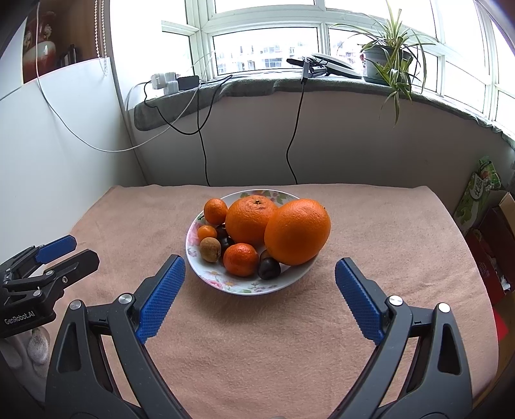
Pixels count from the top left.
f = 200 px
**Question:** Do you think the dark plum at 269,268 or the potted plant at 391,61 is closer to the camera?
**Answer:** the dark plum

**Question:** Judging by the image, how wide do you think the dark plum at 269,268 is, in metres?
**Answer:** approx. 0.025 metres

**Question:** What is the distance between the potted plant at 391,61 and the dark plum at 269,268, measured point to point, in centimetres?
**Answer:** approx. 45.4 centimetres

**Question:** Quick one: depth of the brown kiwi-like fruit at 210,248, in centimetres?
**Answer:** approx. 22.7 centimetres

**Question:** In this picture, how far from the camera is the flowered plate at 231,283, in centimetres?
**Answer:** approx. 20.4 centimetres

